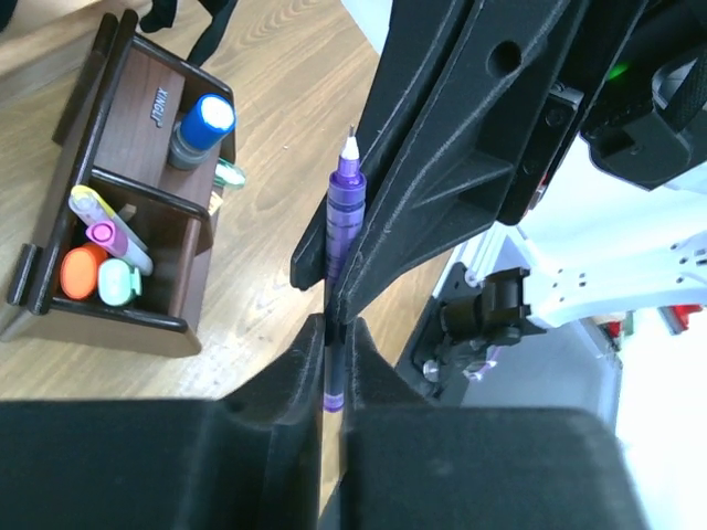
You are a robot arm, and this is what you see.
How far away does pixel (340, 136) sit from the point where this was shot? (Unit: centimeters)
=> The depth is 57.6 centimeters.
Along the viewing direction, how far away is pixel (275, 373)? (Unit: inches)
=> Around 3.7 inches.
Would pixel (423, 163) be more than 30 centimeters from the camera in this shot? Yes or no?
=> No.
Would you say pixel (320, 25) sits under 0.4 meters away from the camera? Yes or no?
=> No.
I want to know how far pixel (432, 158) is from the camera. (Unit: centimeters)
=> The camera is 11.5 centimeters from pixel (432, 158).
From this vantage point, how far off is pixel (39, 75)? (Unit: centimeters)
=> The camera is 33.8 centimeters from pixel (39, 75).
